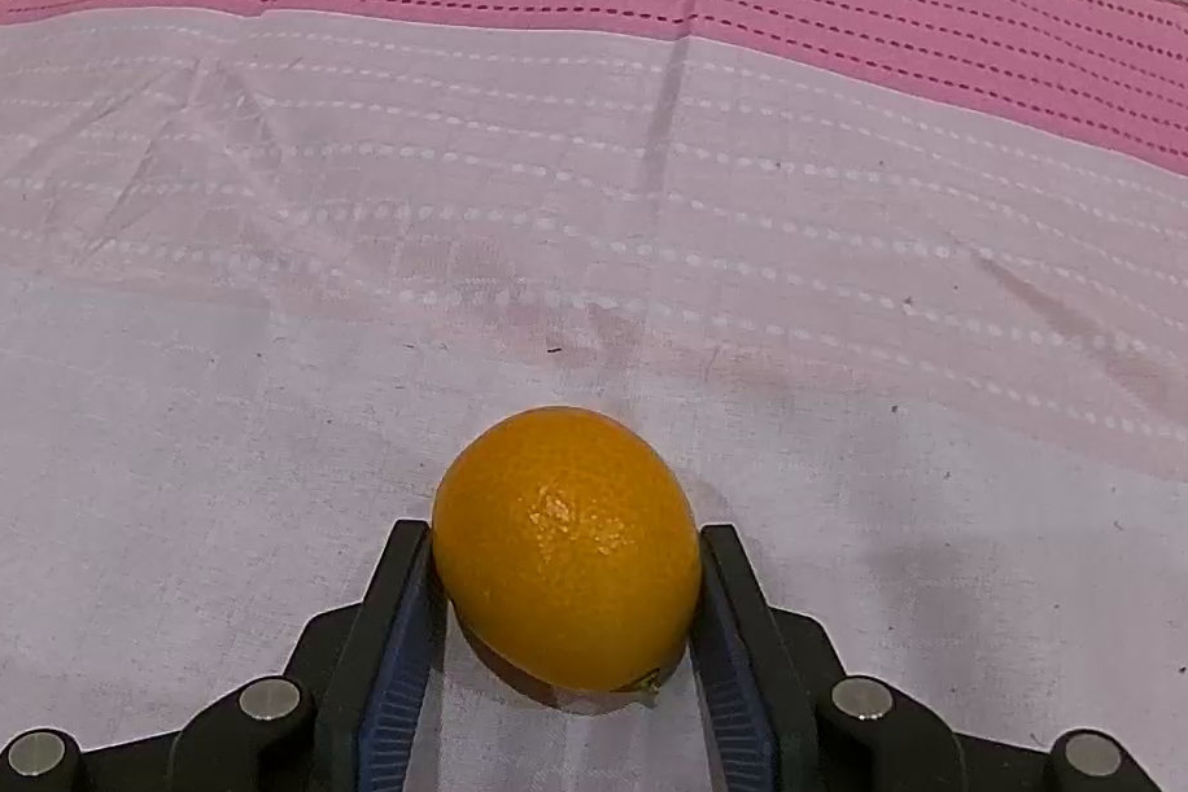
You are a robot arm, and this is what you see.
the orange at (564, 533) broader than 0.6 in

yes

